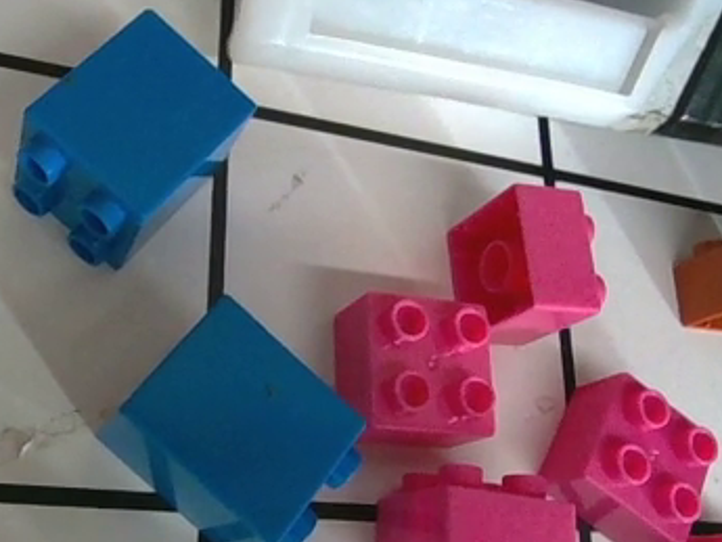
Compared with the point at (509, 78), is the blue brick at (239, 421) closer to the camera? Answer in JSON.

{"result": true}

Compared with the pink brick at (476, 530), is the point at (218, 19) closer to the camera? Answer in JSON.

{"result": false}

Compared with the point at (256, 335), is the point at (298, 327) closer to the camera? Answer in JSON.

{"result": false}

Compared with the point at (30, 80), is the point at (63, 155) closer to the camera? Answer in JSON.

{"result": true}

